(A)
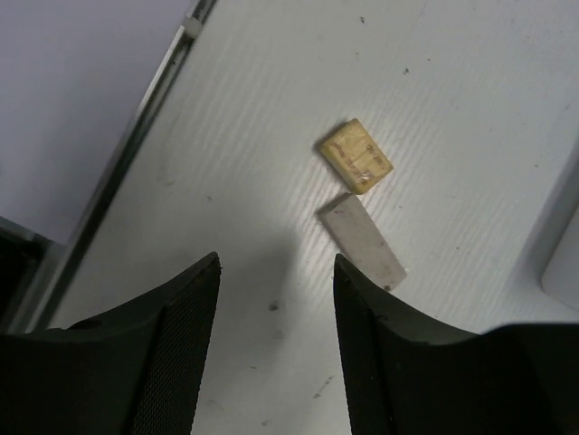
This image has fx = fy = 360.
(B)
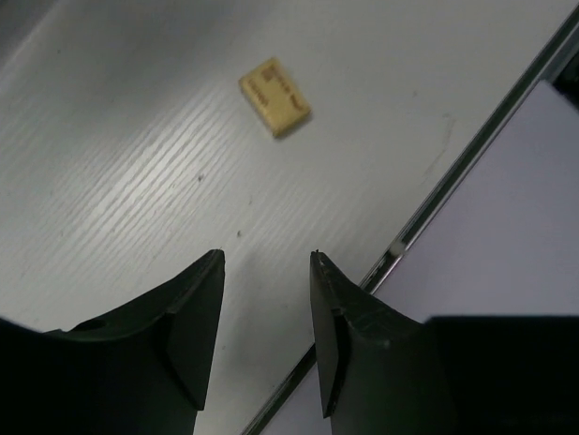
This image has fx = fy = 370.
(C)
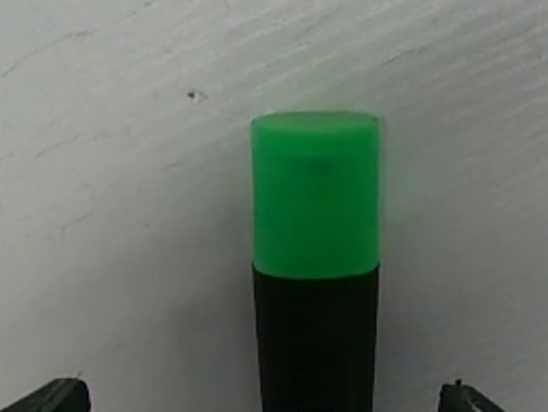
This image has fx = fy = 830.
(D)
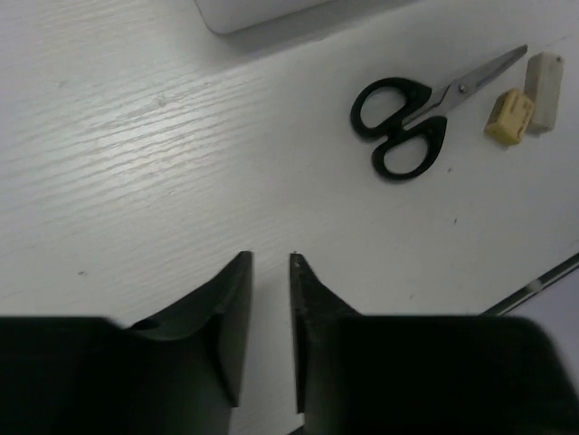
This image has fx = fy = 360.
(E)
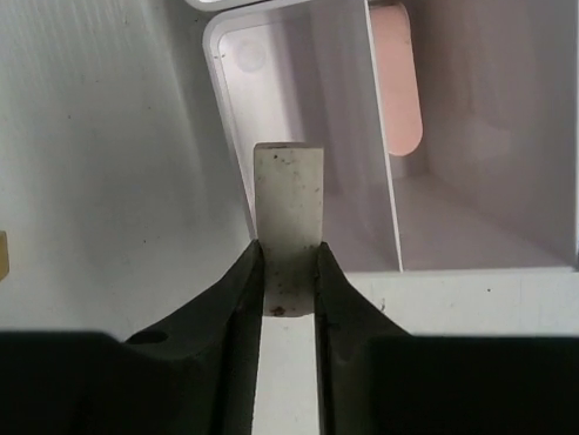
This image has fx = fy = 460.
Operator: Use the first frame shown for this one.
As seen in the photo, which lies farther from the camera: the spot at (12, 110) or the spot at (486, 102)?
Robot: The spot at (486, 102)
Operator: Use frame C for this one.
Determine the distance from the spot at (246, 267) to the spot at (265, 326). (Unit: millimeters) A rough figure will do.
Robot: 16 millimeters
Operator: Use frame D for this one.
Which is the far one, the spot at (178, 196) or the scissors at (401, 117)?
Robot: The scissors at (401, 117)
